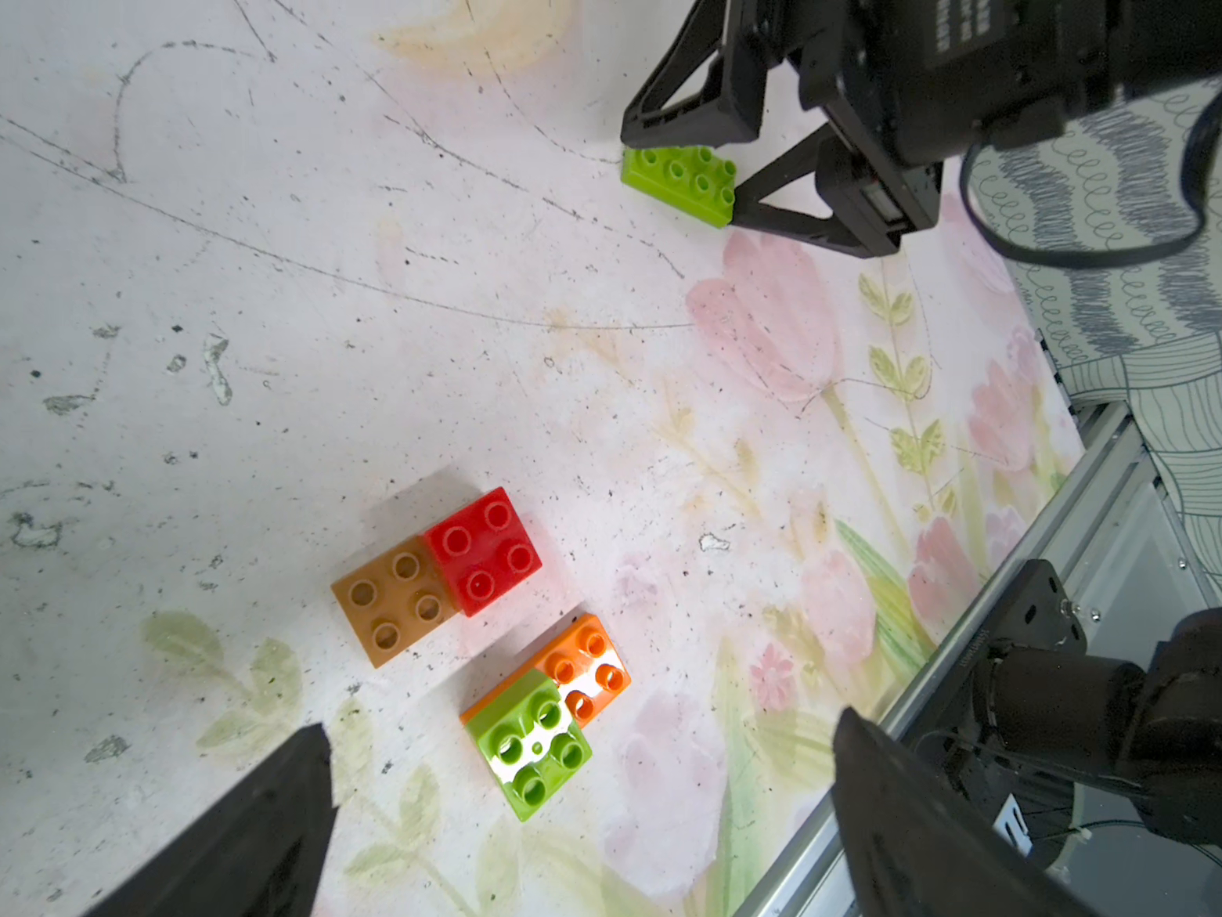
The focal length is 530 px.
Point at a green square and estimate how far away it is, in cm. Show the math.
Pixel: (526, 732)
Endpoints: (490, 767), (573, 718)
Apparent size = √((573 - 490)² + (767 - 718)²) = 96 px
True size ≈ 3.2 cm
Distance from the camera = focal length · true size / apparent size = 530 · 3.2 / 96 = 17.7 cm
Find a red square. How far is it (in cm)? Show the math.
Pixel: (484, 553)
Endpoints: (460, 510), (507, 591)
Apparent size = √((507 - 460)² + (591 - 510)²) = 94 px
True size ≈ 3.2 cm
Distance from the camera = focal length · true size / apparent size = 530 · 3.2 / 94 = 18.0 cm
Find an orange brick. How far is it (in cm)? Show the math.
Pixel: (395, 601)
Endpoints: (373, 559), (419, 639)
Apparent size = √((419 - 373)² + (639 - 559)²) = 92 px
True size ≈ 3.2 cm
Distance from the camera = focal length · true size / apparent size = 530 · 3.2 / 92 = 18.4 cm
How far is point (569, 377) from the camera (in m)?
0.240
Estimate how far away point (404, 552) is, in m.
0.191
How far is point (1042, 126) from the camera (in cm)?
15.6
